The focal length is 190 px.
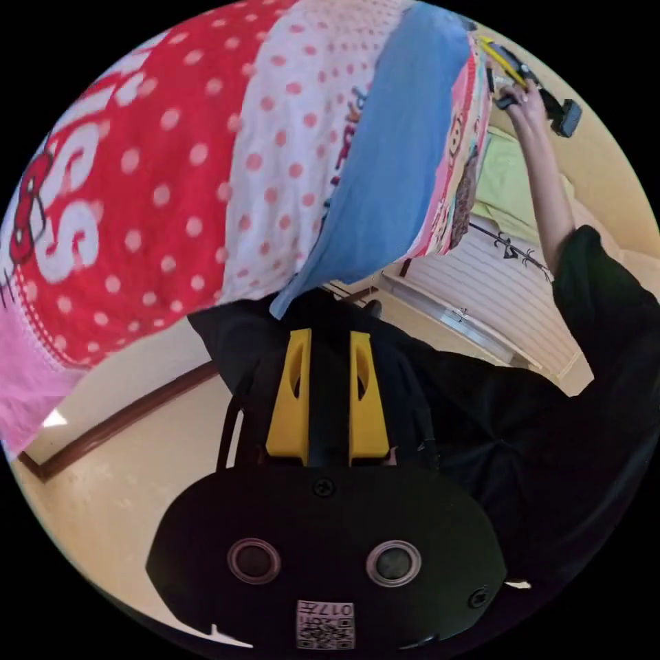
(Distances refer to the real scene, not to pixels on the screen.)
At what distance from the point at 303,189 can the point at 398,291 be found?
2.814m

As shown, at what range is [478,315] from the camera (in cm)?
244.5

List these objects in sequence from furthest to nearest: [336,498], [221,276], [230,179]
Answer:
[221,276], [230,179], [336,498]

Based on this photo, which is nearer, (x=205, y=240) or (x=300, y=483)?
(x=300, y=483)

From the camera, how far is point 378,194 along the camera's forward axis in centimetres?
19.6

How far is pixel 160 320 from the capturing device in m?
0.128

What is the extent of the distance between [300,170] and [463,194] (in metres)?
1.079

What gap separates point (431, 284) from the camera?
280.6cm

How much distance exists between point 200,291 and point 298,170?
0.128 meters

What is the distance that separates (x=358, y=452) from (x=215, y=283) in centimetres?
16.5

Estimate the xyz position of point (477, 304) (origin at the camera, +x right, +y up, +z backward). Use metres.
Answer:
(2.148, 0.484, -2.405)

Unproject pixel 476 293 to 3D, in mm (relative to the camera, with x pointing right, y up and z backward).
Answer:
(2098, 636, -2346)

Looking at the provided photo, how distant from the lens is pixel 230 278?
0.505ft

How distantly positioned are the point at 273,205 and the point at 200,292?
0.095 meters

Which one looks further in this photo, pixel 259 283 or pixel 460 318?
pixel 460 318

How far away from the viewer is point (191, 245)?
0.108 metres

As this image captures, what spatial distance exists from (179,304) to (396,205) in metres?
0.294

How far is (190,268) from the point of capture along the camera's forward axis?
0.119m

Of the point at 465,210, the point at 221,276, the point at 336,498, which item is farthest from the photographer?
the point at 465,210

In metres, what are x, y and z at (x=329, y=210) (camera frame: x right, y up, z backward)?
(-0.004, 0.124, -0.166)

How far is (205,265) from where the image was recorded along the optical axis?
0.127 meters

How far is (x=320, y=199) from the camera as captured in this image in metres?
0.150

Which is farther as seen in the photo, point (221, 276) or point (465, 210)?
point (465, 210)
